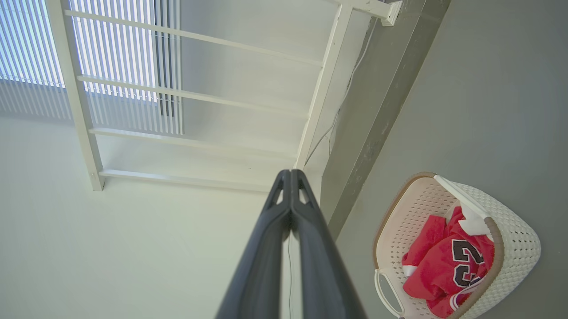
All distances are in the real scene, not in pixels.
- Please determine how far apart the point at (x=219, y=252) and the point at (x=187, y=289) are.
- About 199 millimeters.
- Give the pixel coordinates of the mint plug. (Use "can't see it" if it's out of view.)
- can't see it
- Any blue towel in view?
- No
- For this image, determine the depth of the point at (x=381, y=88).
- The point at (x=381, y=88) sits about 737 millimeters away.
